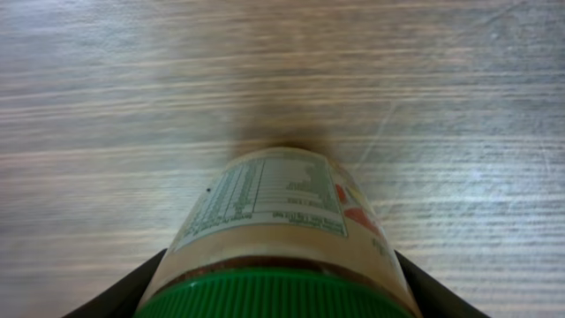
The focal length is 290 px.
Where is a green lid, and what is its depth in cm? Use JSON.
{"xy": [253, 292], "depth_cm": 5.0}
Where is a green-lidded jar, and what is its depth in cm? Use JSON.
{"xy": [281, 253], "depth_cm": 5.6}
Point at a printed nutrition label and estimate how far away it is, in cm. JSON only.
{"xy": [274, 190], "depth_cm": 7.4}
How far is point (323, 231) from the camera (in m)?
0.06
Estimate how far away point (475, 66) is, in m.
0.10
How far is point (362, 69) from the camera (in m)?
0.10
